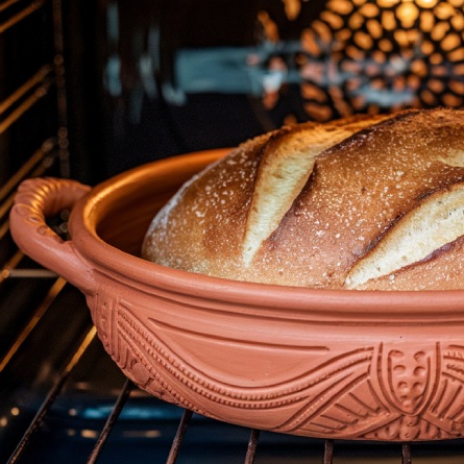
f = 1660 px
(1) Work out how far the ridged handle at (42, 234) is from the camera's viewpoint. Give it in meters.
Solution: About 0.878 meters.
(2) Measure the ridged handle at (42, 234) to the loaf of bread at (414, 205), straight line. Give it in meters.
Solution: ~0.198 meters
